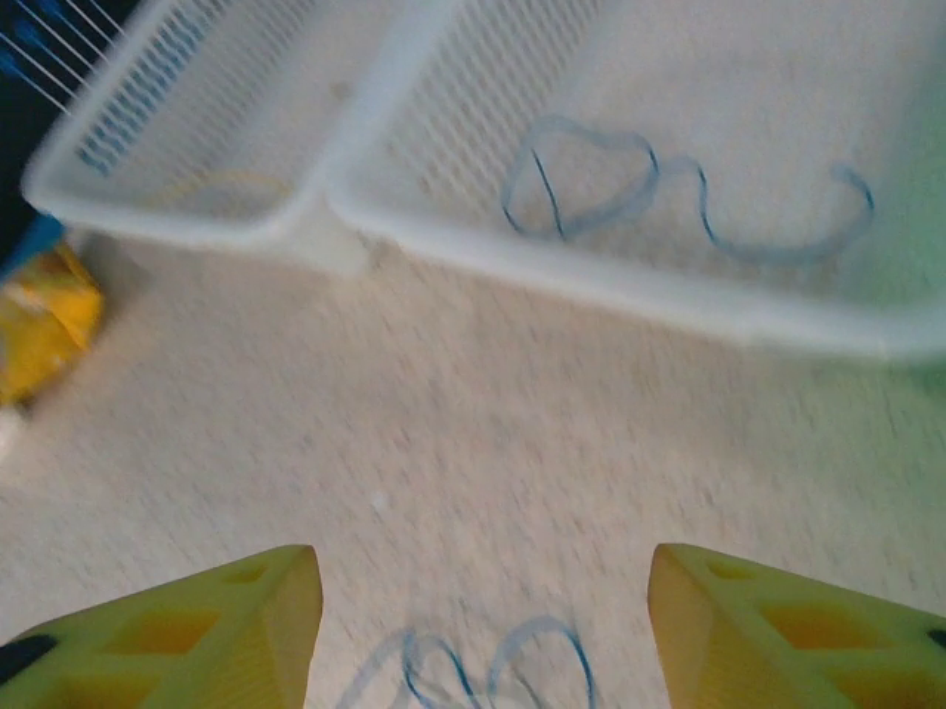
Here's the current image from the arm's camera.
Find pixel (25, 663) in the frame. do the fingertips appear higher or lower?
In the frame, the fingertips appear higher than pixel (25, 663).
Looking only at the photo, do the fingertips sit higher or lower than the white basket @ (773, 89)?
The fingertips are lower in the photo.
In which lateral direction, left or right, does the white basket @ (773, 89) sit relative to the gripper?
Right, judging by the image.
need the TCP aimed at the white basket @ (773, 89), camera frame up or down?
The answer is up.
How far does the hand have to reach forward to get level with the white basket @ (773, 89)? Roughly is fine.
The white basket @ (773, 89): 0.29 metres.
